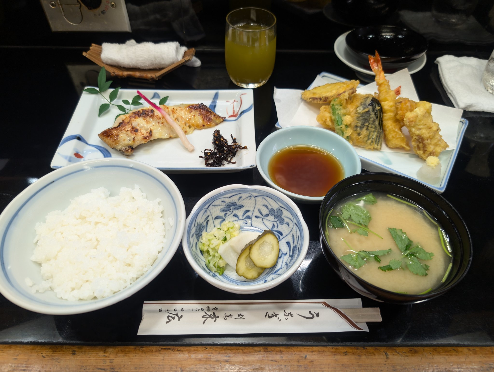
Q: The tempura plate at pixel (400, 158) and the rectangular white plate at pixel (166, 148): distance? Roughly is fine. Reply in plain English.
A: Roughly 268 mm in a straight line.
Q: between the rectangular white plate at pixel (166, 148) and the paper chopstick wrapper at pixel (254, 316) which is further from camera
Reply in plain English.
A: The rectangular white plate is the farther one.
Q: How far is the point at (371, 12) away from the paper chopstick wrapper at pixel (254, 316)? Roughly is fine. Reply in plain English.
A: Estimated: 469 mm.
Q: How far is the grilled fish fillet at pixel (156, 125) located from the point at (225, 104)? Roughly is fine. Reply in plain English.
A: About 101 mm.
Q: What's the depth of the grilled fish fillet at pixel (156, 125) in this frame? Roughly is fine. Reply in plain English.
A: It's about 407 mm away.
Q: The point at (225, 104) closer than 900 mm to the lens? True or false?
A: true
